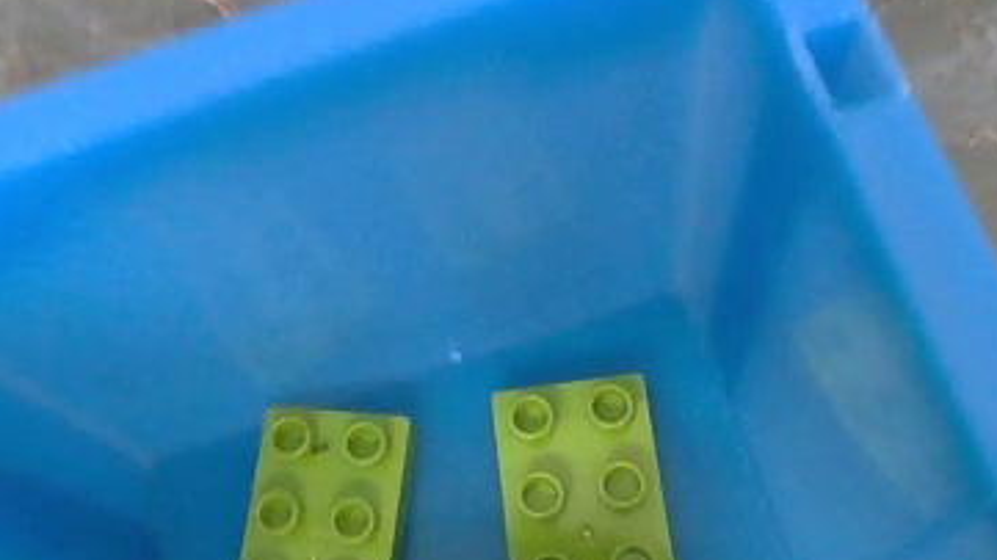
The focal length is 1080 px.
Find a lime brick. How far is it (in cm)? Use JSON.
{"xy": [584, 497], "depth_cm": 21.3}
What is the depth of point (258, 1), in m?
0.288
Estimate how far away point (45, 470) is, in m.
0.193
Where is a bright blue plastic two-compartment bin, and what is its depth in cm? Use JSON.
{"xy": [608, 133], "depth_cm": 16.8}
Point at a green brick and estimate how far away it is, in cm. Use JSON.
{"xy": [332, 475], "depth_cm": 22.2}
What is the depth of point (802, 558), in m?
0.202
